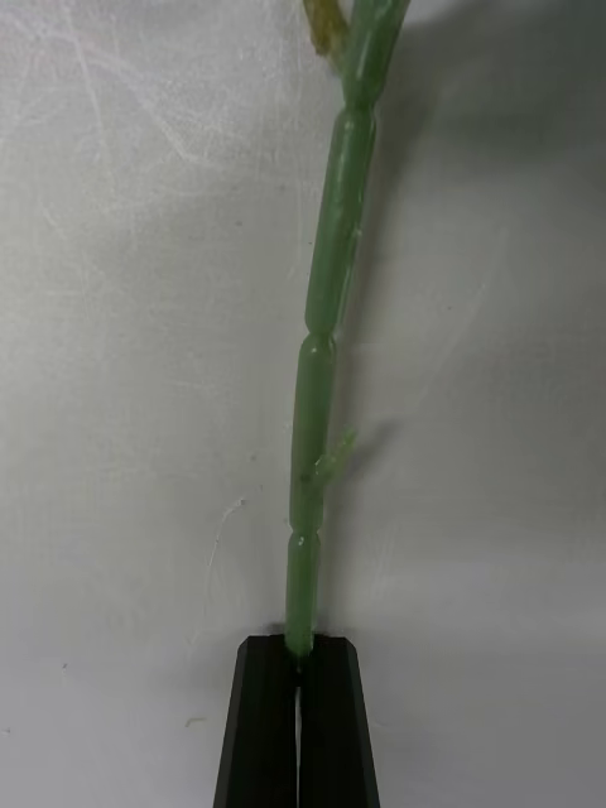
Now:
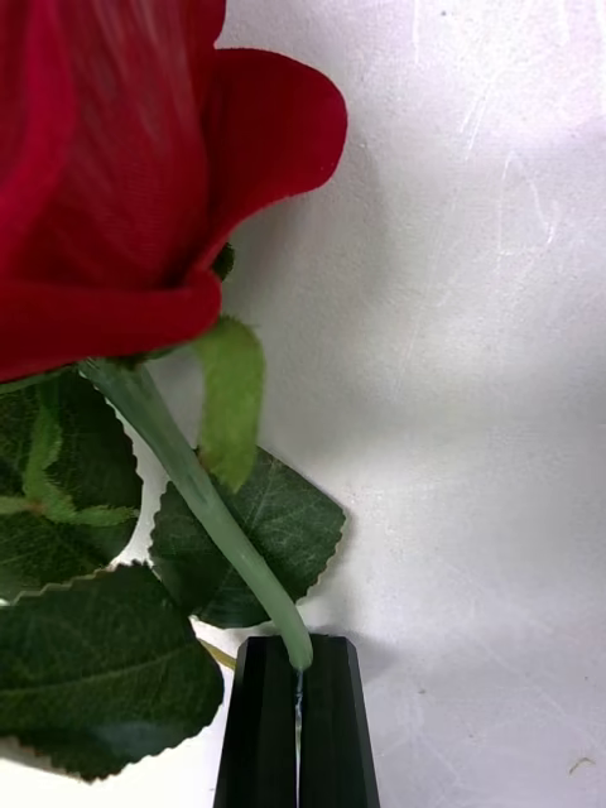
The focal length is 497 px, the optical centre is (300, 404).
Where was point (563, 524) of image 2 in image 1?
[135, 523]
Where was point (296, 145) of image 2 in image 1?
out of view
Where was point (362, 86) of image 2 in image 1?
out of view
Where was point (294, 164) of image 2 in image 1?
out of view
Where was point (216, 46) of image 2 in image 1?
out of view
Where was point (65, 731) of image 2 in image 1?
out of view
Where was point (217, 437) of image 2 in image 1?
out of view
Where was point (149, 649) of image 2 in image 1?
out of view
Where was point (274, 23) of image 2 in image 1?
out of view
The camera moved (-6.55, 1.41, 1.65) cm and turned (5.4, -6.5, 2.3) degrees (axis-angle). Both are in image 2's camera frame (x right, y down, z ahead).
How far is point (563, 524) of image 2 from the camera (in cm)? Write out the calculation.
Match in image 1: (135, 523)
Lens distortion: small
With the camera's turn undone = (135, 523) rotated by (-5.4, 6.5, -2.3) degrees = (198, 575)
Shift in x = 198 − 563 = -365 px
Pixels from centre = 198 − 300 = -102 px
Depth = (focal length × move right − pixels from centre × move ahead) ÷ shift = (497 × (-6.55) − (-102) × 1.65) ÷ (-365) = (-3255.35 − (-168.3)) ÷ (-365) = -3087.05 ÷ (-365) = 8.5 cm
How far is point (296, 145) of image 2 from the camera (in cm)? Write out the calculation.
Match in image 1: out of view, so can't triangulate
Depth ≈ 7.2 cm
